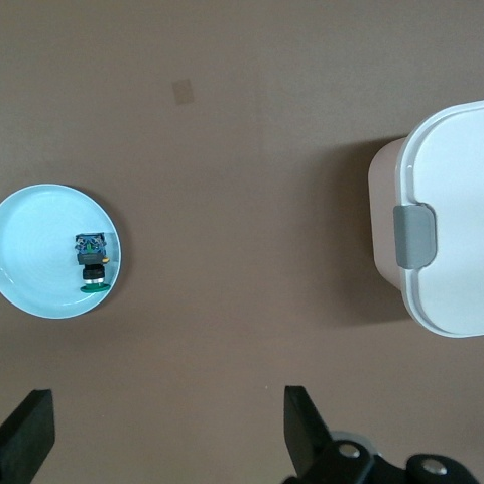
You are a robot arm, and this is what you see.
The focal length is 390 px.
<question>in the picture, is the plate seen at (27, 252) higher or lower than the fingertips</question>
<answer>higher</answer>
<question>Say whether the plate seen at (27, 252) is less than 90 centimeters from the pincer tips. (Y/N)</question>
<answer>Y</answer>
